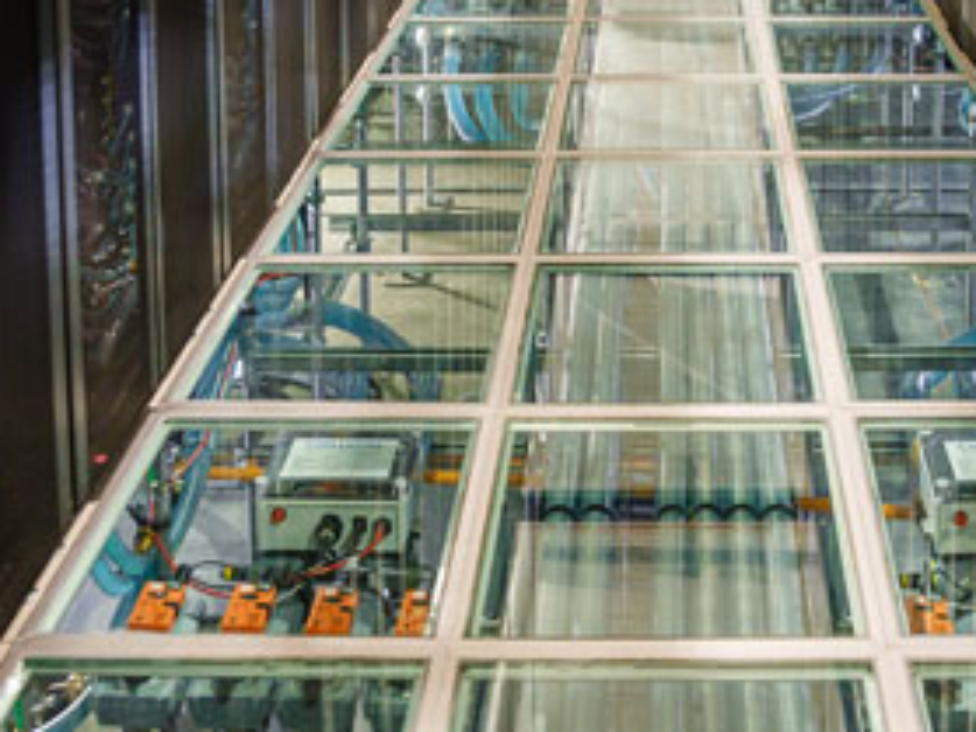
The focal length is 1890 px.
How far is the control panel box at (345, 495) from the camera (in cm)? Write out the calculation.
Opposite edges: (255, 497), (414, 497)
Actual size ≈ 37.4 cm
Apparent size = 414 - 255 = 159 px
Distance from the camera = focal length * actual size / apparent size = 1890 * 37.4 / 159 = 444.6 cm
